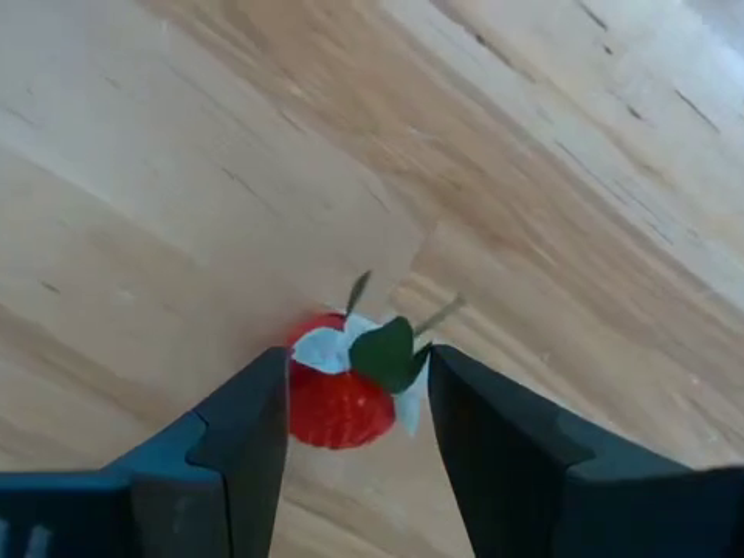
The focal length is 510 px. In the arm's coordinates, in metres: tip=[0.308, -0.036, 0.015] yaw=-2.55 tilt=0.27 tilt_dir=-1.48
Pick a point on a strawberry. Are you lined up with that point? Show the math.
Strawberry: at (341, 394)
Where the gripper would land: (354, 352)
Error right in the picture ≈ -0.002 m
Error up in the picture ≈ -0.011 m
Picture right, in the arm's axes = (cos(yaw), sin(yaw)) = (cos(-2.55), sin(-2.55)) = (-0.830, -0.558)
Picture up, in the arm's axes = (-sin(yaw), cos(yaw)) = (0.558, -0.830)
Move = error right × picture right + error up × picture up = -0.002 × (-0.830, -0.558) + (-0.011) × (0.558, -0.830) = (-0.004, 0.010) m
Target = tip + move = (0.308, -0.036) + (-0.004, 0.010) = (0.304, -0.026) m
Length of the move = √((-0.004)² + 0.010²) = 0.011 m
Lined up (within 0.02 m)? 0.011 < 0.02, so yes
